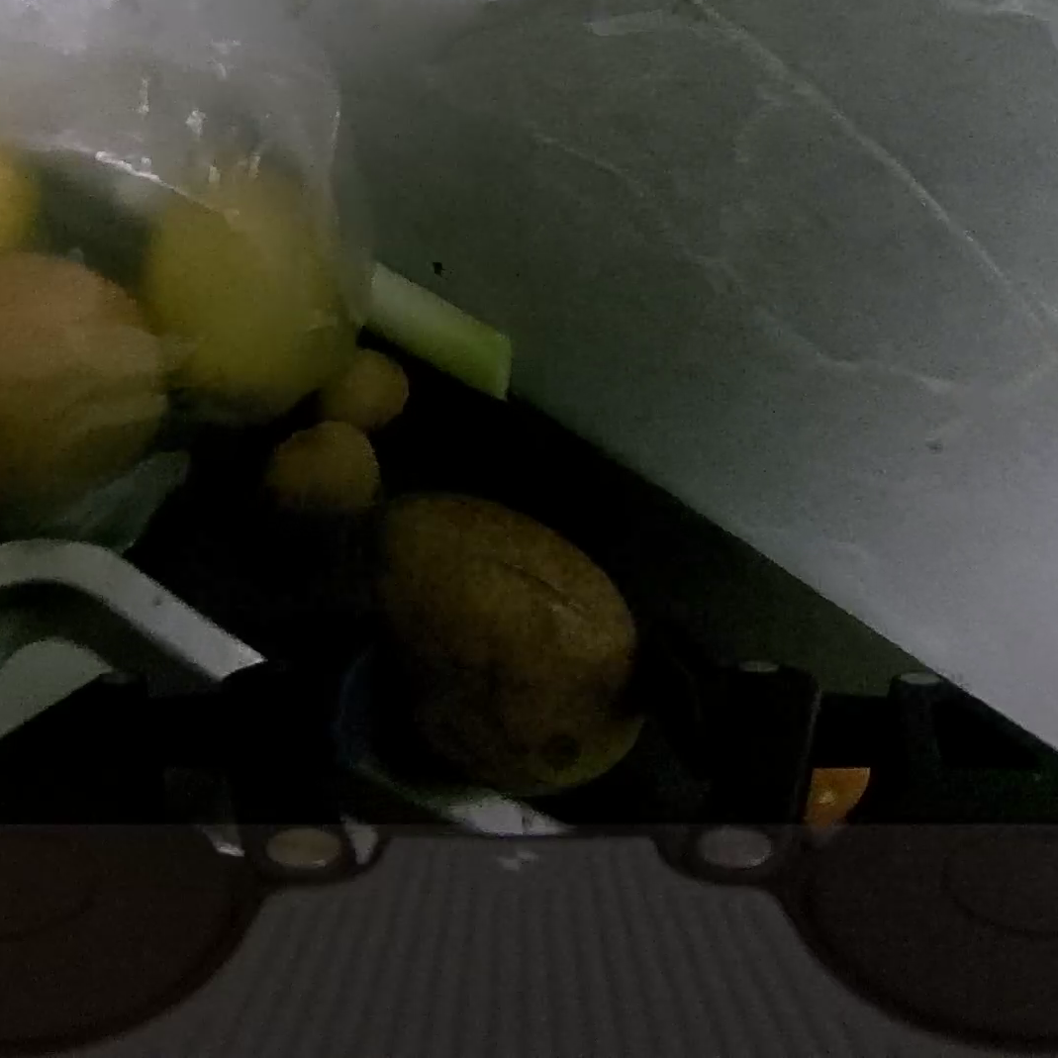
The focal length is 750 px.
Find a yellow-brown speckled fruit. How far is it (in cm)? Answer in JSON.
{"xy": [505, 643], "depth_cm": 13.0}
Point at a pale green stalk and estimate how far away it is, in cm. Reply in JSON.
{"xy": [435, 332], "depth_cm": 17.5}
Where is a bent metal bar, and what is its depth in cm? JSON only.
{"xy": [20, 594], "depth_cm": 12.1}
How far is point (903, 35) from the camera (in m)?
0.130
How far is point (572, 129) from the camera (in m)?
0.176
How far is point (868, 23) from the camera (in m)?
0.131
